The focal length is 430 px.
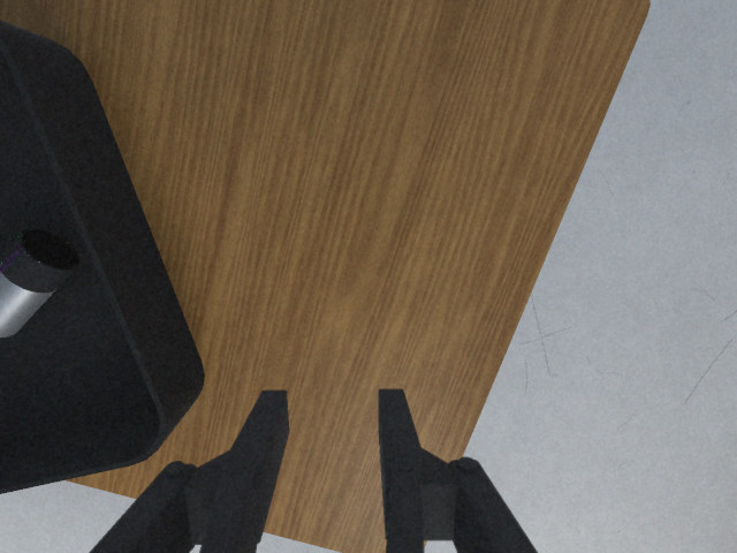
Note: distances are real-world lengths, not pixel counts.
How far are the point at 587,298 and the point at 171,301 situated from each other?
209 mm

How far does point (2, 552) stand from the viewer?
266 mm

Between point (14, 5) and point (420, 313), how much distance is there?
23.1 cm

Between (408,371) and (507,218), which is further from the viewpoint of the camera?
(408,371)

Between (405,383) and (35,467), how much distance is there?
0.190m

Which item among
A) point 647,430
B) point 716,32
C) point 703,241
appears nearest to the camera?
point 716,32

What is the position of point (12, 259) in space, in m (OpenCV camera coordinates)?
(-0.156, -0.007, 0.187)

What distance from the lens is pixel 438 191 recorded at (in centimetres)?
20.3

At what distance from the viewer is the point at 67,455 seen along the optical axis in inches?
8.46

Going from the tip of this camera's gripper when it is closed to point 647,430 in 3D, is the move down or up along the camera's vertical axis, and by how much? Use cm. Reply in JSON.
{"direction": "down", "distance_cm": 3.8}

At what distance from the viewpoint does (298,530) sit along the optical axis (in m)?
0.256

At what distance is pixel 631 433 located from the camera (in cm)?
23.4

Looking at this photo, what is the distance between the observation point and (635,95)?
0.626 feet

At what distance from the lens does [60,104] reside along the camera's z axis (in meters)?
0.170

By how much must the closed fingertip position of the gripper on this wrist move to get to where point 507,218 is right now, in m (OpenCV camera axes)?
(0.079, -0.074, 0.060)

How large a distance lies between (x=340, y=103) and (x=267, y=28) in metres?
0.044

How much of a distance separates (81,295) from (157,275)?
46 millimetres

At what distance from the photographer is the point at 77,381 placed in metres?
0.230

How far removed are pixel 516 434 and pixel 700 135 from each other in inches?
6.77

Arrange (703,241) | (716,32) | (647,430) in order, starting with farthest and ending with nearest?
(647,430) → (703,241) → (716,32)

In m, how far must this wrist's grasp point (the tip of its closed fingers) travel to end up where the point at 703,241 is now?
0.195

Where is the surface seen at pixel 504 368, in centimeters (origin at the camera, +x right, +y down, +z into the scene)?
(7.2, 4.8, 22.6)

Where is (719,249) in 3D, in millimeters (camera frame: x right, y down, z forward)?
(170, -13, 208)

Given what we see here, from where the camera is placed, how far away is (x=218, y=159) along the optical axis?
7.95 inches

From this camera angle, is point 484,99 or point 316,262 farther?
point 316,262
